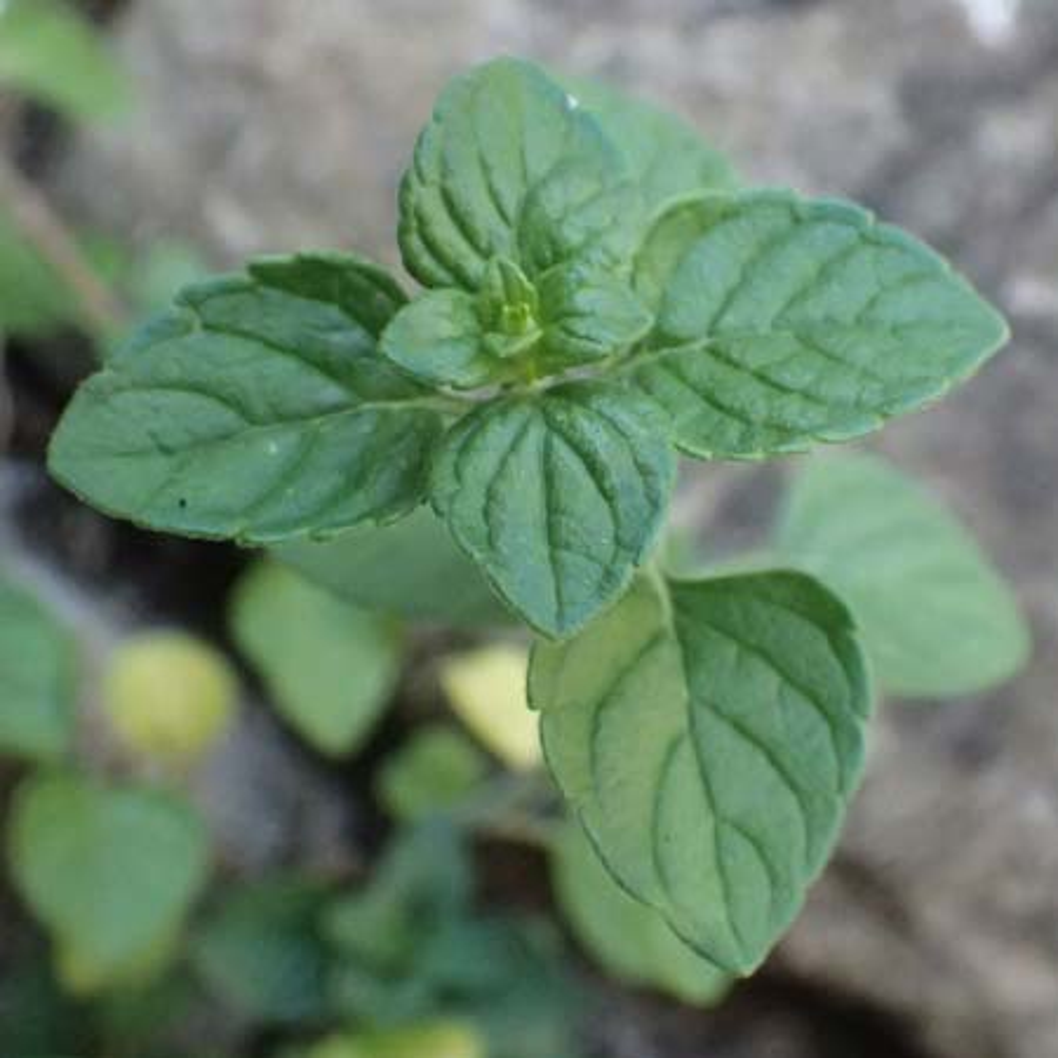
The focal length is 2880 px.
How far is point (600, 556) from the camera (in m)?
0.143
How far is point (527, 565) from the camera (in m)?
0.143
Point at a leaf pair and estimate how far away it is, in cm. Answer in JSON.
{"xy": [511, 327], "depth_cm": 15.2}
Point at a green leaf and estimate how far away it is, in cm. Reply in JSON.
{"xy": [708, 746], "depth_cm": 15.5}
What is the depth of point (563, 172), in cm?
15.6
